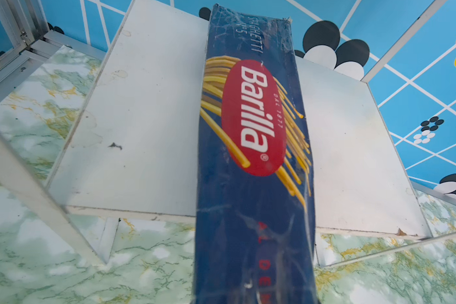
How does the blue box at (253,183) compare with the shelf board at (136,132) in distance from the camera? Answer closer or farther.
Closer

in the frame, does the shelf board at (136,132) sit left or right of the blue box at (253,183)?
Left

